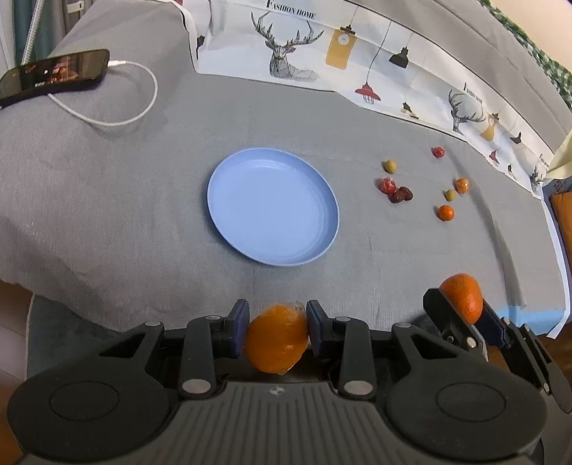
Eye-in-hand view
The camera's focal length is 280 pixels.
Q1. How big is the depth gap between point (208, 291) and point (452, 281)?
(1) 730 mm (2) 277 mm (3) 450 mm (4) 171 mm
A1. 4

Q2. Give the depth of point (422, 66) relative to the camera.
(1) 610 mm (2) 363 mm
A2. 1

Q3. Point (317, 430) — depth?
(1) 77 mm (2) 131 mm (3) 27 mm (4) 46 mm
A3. 4

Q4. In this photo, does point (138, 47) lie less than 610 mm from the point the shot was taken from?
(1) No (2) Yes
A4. 2

